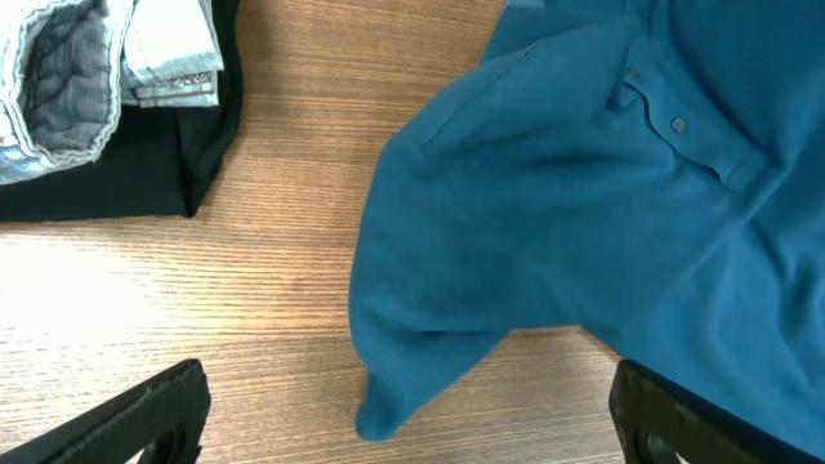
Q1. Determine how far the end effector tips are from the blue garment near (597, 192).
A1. Roughly 22.1 cm.

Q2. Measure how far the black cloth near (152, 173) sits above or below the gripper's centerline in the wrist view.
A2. Approximately 1.2 cm up.

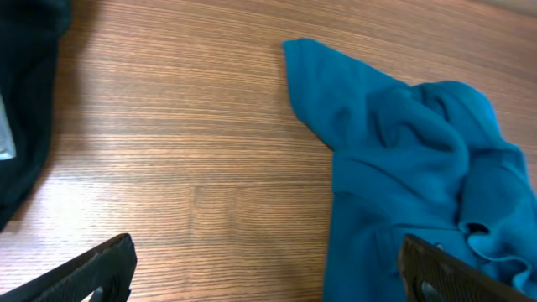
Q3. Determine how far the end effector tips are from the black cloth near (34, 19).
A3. Roughly 24.6 cm.

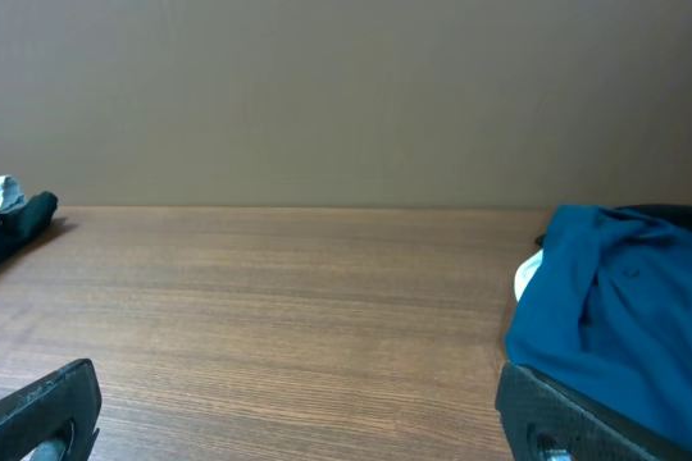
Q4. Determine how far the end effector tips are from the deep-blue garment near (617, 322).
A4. Roughly 32.8 cm.

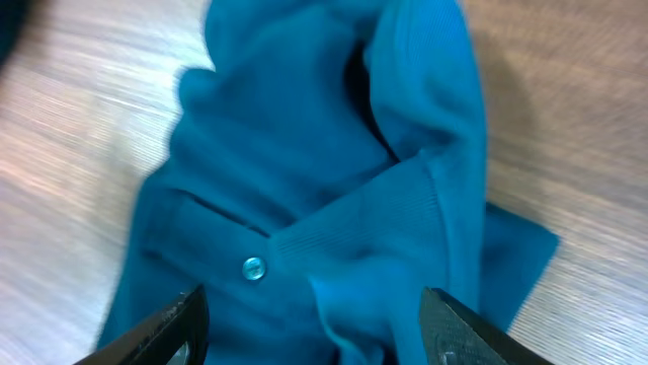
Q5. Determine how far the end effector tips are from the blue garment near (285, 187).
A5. Roughly 8.6 cm.

